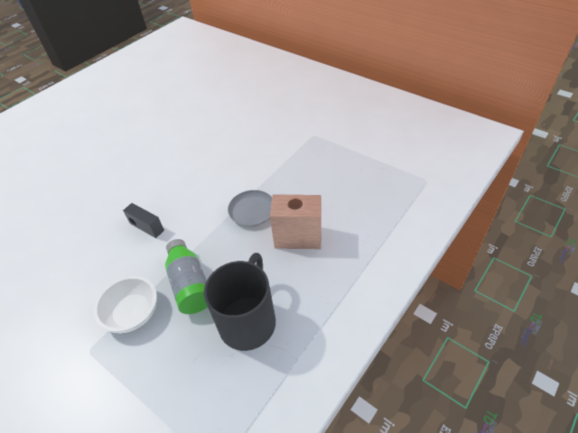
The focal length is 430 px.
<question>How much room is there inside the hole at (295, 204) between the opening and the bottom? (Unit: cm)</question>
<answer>1.5</answer>
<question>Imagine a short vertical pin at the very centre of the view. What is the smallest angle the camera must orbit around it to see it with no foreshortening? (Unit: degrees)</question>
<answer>49</answer>
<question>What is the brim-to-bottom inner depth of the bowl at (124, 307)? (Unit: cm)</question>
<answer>2.3</answer>
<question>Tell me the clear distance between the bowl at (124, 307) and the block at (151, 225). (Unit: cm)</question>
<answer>9.2</answer>
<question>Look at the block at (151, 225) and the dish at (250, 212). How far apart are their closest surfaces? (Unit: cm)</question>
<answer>11.0</answer>
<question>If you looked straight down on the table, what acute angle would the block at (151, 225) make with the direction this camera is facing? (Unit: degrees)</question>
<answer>52</answer>
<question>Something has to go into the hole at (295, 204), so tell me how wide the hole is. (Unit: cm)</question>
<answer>2.2</answer>
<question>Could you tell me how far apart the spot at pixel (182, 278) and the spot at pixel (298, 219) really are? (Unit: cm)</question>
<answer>18.2</answer>
